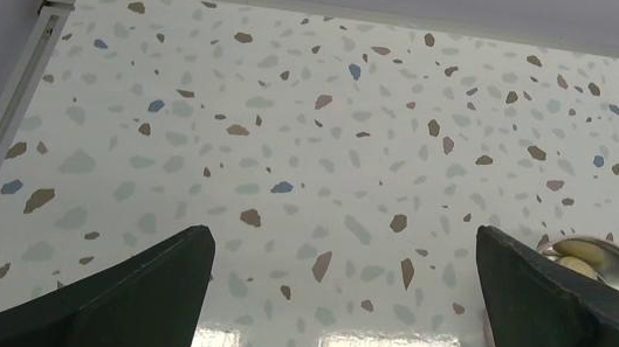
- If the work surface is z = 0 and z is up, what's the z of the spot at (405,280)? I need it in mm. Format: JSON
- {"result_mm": 0}
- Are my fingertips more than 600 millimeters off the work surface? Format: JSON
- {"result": false}
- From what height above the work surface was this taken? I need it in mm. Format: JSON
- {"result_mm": 384}
